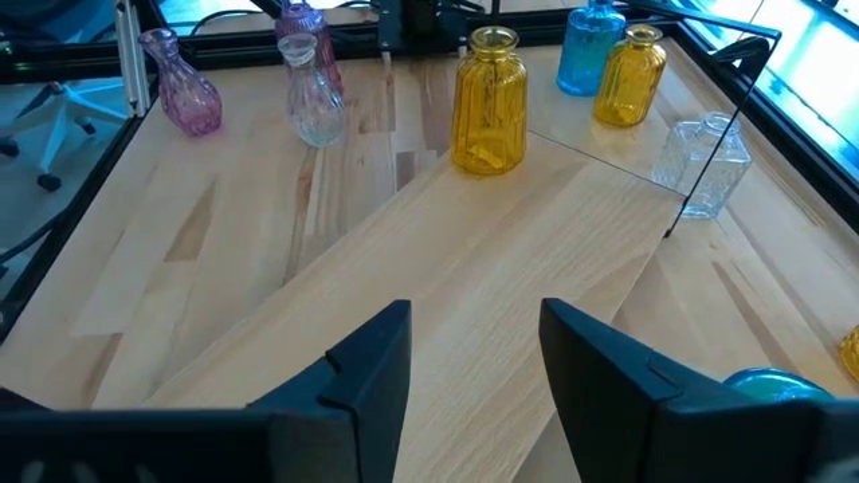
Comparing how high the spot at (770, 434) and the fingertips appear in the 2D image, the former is lower.
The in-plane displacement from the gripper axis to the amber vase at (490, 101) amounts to 2.9 cm to the right and 3.9 cm up.
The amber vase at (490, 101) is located 26.1 cm from the end effector's fingertips.
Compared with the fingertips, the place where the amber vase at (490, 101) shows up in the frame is higher.
